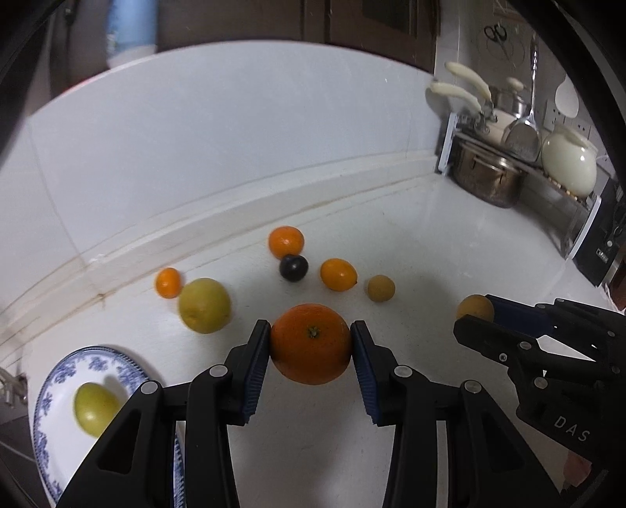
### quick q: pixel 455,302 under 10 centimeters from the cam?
nope

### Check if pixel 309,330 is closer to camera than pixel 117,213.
yep

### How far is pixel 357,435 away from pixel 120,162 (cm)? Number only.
33.1

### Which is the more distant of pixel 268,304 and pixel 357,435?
pixel 268,304

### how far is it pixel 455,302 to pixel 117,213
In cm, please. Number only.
39.5

